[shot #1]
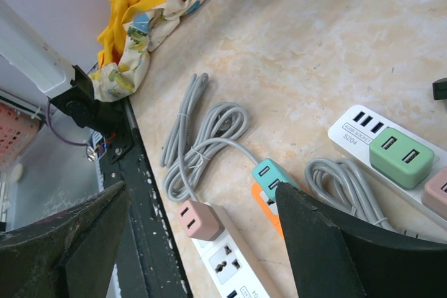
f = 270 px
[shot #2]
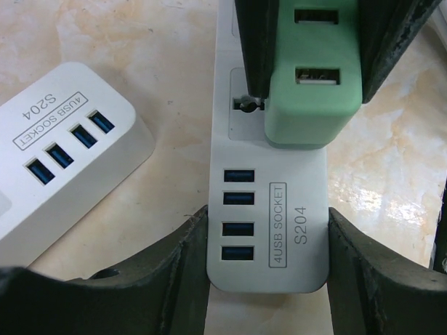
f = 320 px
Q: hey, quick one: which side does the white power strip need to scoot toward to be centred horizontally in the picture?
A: right
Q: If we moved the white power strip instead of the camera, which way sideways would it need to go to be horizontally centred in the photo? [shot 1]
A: left
